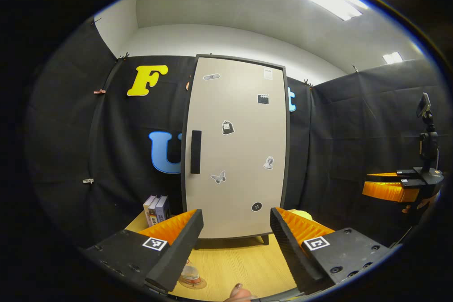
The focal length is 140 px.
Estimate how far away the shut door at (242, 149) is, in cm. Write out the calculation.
Actual size ≈ 39.3 cm
Edges: (181, 145), (288, 153)
Size in the image = √((288 - 181)² + (153 - 145)²) = 107 px
Distance = focal length · actual size / size in the image = 140 · 39.3 / 107 = 51.4 cm
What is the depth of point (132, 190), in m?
0.769
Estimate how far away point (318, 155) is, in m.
1.184
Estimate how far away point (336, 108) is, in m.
1.018
